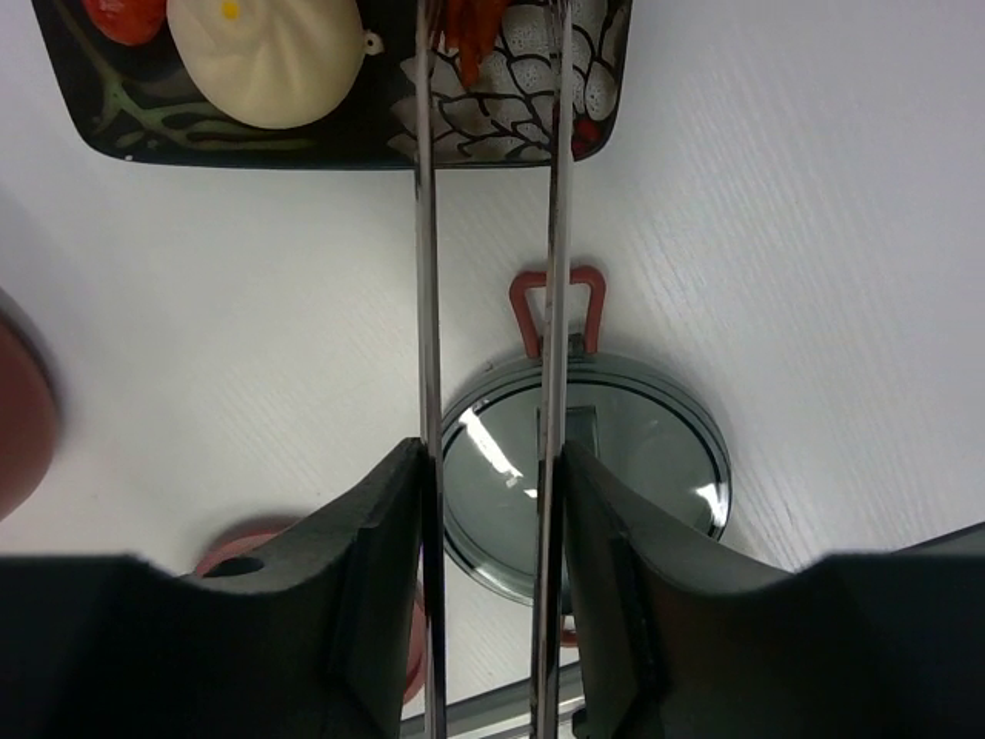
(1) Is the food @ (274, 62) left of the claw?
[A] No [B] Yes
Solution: [B] Yes
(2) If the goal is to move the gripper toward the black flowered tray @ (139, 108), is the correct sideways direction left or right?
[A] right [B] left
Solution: [B] left
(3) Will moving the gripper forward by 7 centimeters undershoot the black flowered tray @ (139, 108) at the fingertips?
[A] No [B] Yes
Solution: [B] Yes
